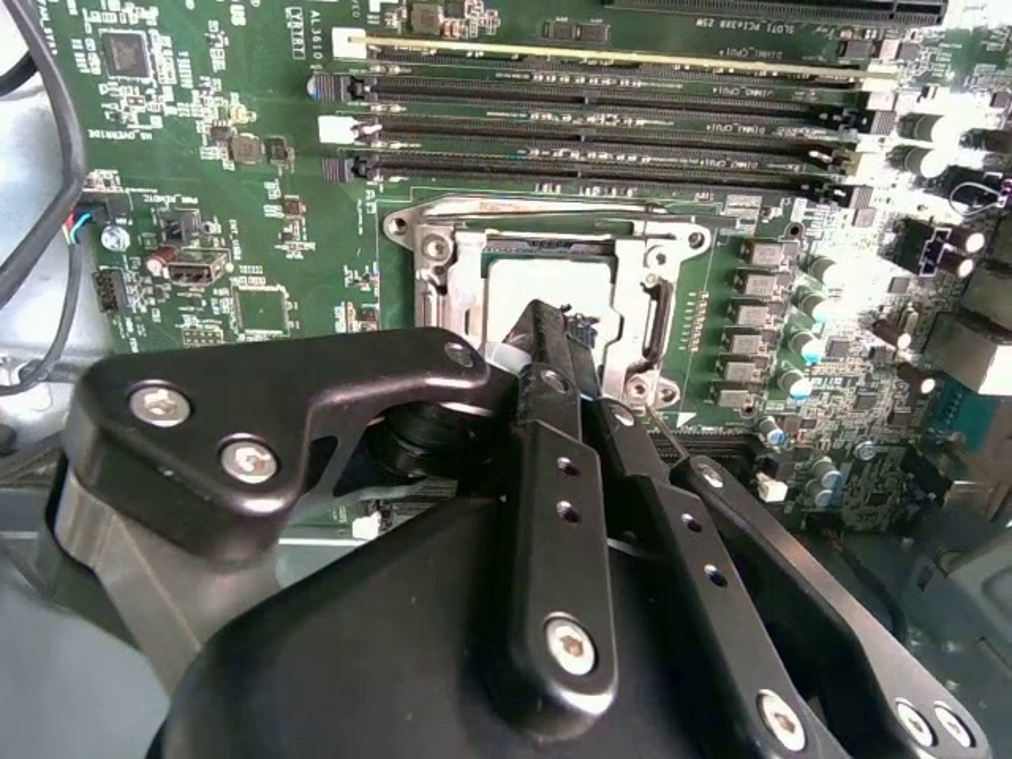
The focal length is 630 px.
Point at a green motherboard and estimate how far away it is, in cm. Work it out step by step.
Position in the image: (792, 157)
Edge pixels: (97, 264), (973, 264)
Span in the image = 973 − 97 = 876 px
Physical span ≈ 27.6 cm
Distance from the camera = focal length × physical span ÷ span in the image = 630 × 27.6 ÷ 876 = 19.8 cm
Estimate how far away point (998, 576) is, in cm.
19.3
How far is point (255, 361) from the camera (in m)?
0.089
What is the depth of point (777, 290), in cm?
20.7
